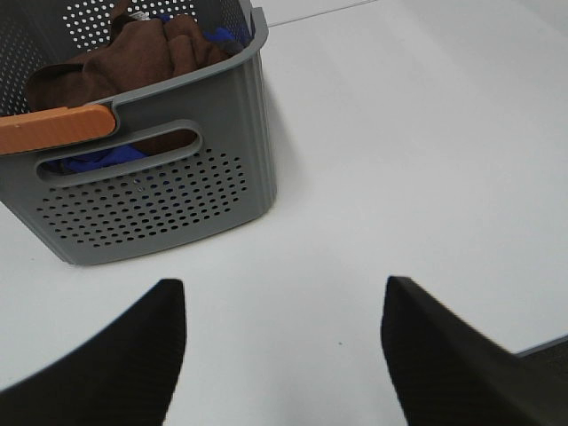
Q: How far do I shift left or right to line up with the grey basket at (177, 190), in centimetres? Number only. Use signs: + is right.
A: -8.6
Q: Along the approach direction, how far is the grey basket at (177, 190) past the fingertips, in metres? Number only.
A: 0.249
